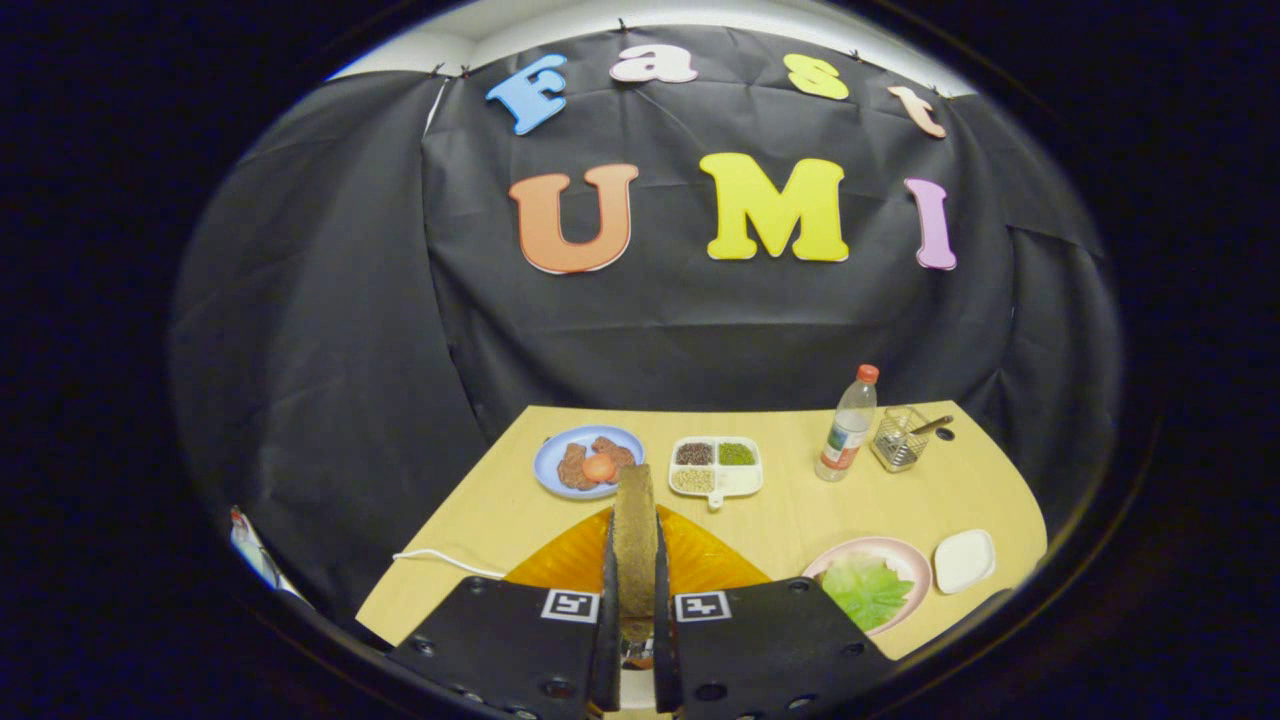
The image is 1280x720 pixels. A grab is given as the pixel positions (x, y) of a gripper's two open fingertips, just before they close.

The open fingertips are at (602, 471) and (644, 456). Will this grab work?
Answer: No

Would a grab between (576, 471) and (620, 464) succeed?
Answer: Yes

